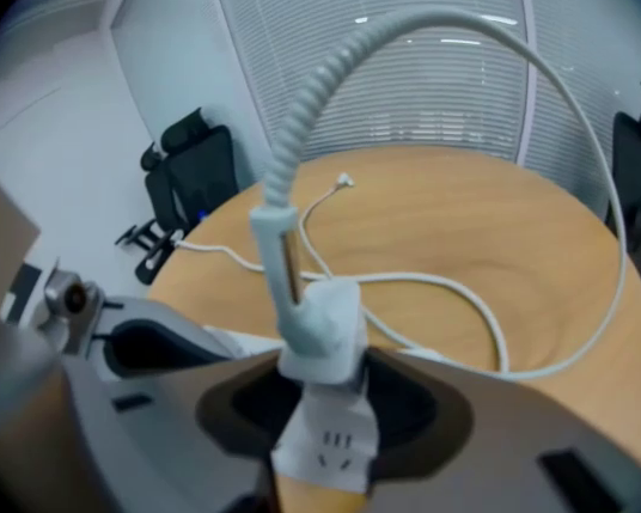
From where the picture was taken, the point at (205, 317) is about 21 cm away.
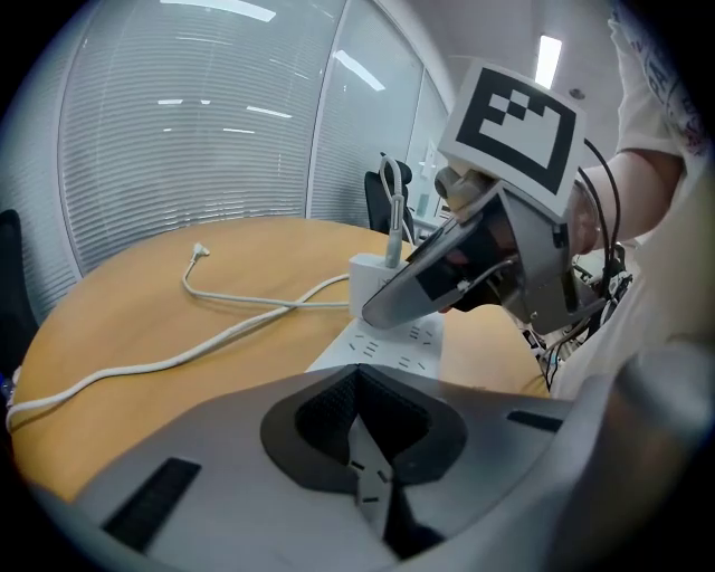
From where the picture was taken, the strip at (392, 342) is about 14 cm away.
